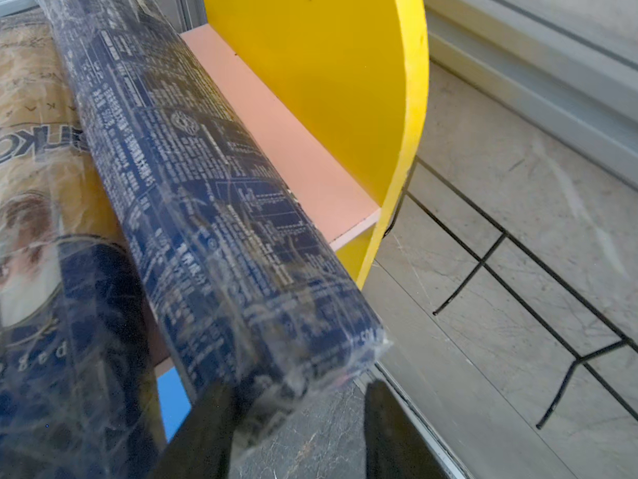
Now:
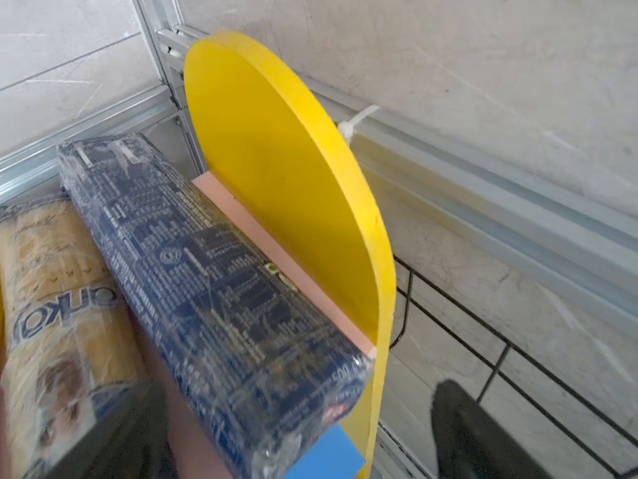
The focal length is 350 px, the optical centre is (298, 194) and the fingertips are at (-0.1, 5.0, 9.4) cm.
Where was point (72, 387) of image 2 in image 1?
[37, 228]
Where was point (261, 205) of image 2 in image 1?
[270, 59]
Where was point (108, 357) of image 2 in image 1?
[85, 206]
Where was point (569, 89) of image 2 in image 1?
out of view
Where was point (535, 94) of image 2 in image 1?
out of view
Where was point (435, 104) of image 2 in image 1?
out of view
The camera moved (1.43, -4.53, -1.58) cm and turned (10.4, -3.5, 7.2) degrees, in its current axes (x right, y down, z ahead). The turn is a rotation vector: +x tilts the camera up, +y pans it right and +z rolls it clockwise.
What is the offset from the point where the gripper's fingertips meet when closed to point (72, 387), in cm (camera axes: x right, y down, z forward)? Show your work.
Same point in image 1: (37, 228)
Lens distortion: small, but non-square pixels can throw off triangulation
Depth ≈ 16.5 cm
Right of the camera ≈ -10.6 cm
Down from the camera ≈ 8.5 cm
From the fingertips = (right, down, depth) - fingertips = (-10.6, 8.5, 16.5) - (-0.1, 5.0, 9.4) = (-10.5, 3.5, 7.1) cm
Between the fingers? no
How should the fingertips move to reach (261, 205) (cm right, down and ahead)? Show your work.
Same point in image 1: (270, 59)
Lens distortion: small, but non-square pixels can throw off triangulation
Depth ≈ 23.9 cm
Right of the camera = (x - centre x) · depth / focal length = (261 - 298) · 23.9 / 350 = -2.5 cm
Down from the camera = (y - centre y) · depth / focal length = (205 - 194) · 23.9 / 350 = 0.8 cm
From the fingertips = (right, down, depth) - fingertips = (-2.5, 0.8, 23.9) - (-0.1, 5.0, 9.4) = (-2.4, -4.2, 14.5) cm
Between the fingers? no
